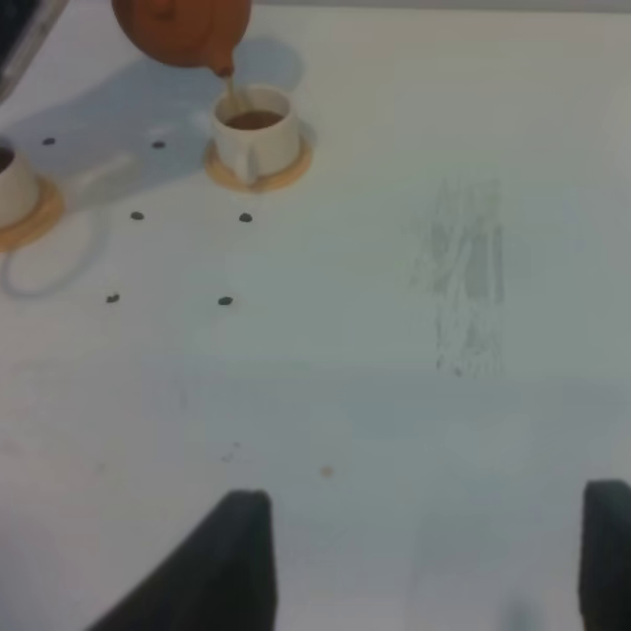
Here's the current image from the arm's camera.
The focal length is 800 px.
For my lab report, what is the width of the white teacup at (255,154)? 5.6 centimetres
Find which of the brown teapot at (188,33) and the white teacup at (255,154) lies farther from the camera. the white teacup
